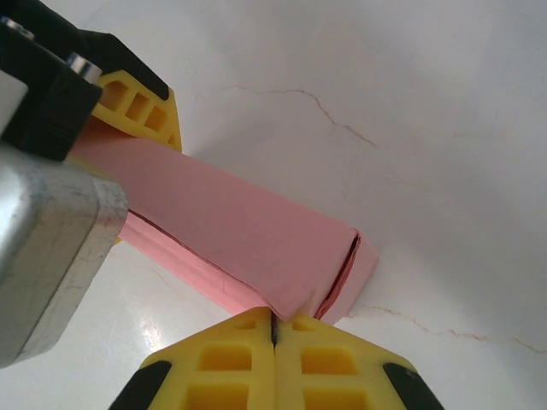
(1) Find: distance between gripper tips and the nearly folded paper box located at 249,240. A rough figure will do. Reply in plain English.
Solution: Distance from the fingertips to the nearly folded paper box located at 249,240: 1 inch.
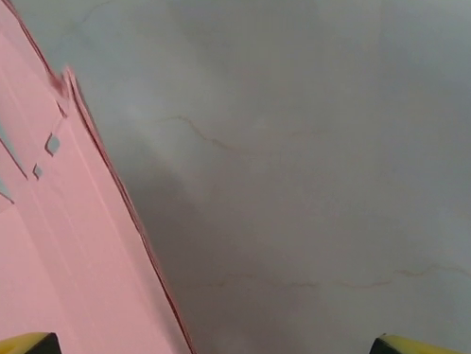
(2) Find: distance between gripper tips and the sheet located at 51,266. A rough figure will do. Reply in plain English.
Solution: Distance from the fingertips to the sheet located at 51,266: 6 inches.
